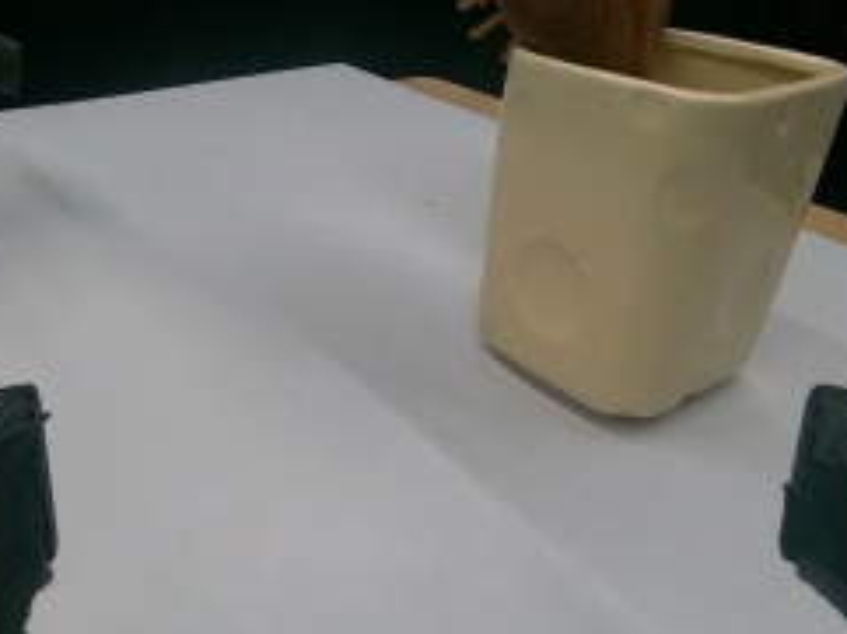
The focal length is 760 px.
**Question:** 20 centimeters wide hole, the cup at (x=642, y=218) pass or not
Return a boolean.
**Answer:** True

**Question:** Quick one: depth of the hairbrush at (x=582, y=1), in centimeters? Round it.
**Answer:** That's 23 centimeters.

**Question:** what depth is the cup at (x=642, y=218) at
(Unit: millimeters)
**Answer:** Depth: 213 millimeters.

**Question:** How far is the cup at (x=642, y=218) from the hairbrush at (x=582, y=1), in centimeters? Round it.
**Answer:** Just about 7 centimeters.

